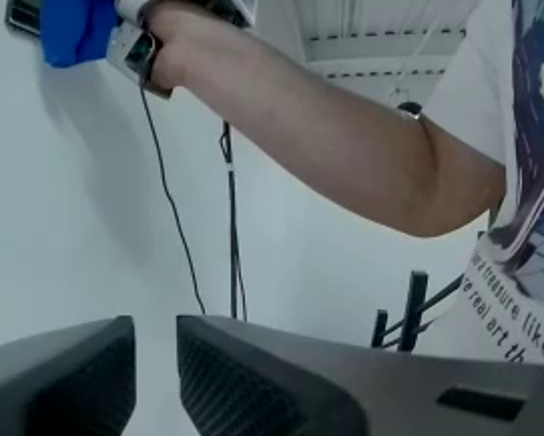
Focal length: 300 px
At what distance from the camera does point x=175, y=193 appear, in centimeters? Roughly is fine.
56
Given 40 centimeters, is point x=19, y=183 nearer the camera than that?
Yes.
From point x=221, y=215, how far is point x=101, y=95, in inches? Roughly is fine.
19
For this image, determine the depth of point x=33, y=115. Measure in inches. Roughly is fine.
10
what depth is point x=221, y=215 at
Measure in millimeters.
801
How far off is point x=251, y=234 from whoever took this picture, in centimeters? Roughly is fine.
109
